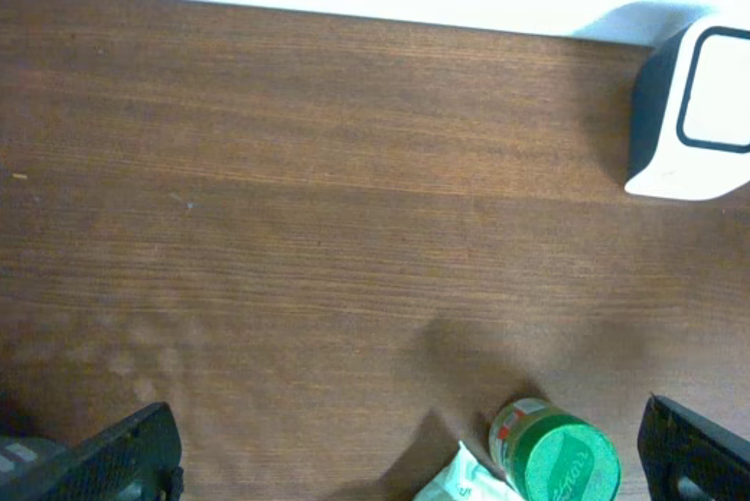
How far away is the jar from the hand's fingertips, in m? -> approx. 0.248 metres
